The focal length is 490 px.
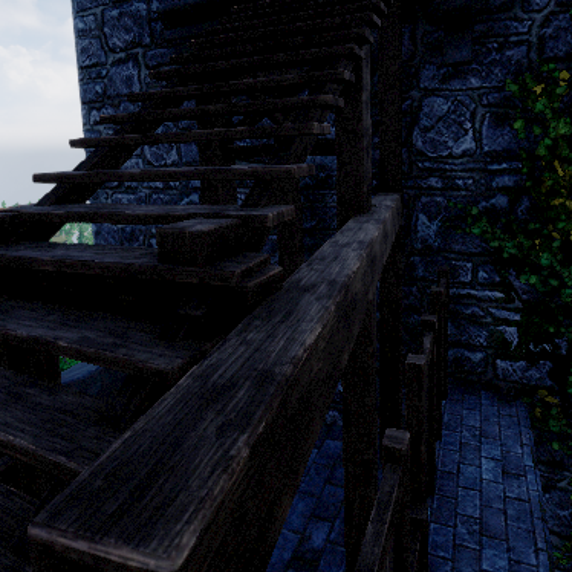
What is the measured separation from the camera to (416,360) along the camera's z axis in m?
3.72

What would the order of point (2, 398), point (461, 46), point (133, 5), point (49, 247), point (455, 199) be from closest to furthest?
point (2, 398), point (49, 247), point (461, 46), point (455, 199), point (133, 5)

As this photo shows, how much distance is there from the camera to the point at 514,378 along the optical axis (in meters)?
6.70

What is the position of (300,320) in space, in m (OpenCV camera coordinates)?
(0.05, 0.11, 1.77)

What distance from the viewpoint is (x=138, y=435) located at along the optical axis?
110cm

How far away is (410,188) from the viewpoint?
21.6 feet

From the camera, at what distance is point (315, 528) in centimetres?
603

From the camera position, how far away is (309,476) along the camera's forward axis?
6.87m

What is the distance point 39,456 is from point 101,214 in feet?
4.19

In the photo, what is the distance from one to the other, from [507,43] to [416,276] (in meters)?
3.09

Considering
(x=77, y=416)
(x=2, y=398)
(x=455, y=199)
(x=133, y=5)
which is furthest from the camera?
(x=133, y=5)

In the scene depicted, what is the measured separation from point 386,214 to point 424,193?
2526 mm

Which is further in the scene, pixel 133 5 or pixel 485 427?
pixel 133 5

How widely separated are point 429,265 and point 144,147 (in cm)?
520

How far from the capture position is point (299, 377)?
57.7 inches

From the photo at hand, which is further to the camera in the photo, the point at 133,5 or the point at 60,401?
the point at 133,5

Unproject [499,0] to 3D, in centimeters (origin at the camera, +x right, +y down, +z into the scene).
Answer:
(250, -336, 554)

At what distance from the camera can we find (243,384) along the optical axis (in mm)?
1315

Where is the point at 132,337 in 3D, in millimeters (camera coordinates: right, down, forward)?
(-619, 197, 1961)

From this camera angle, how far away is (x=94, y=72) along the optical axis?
27.7ft

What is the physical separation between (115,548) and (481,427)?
593cm

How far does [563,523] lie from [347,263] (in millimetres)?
6229

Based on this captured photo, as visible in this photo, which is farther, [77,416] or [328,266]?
[328,266]
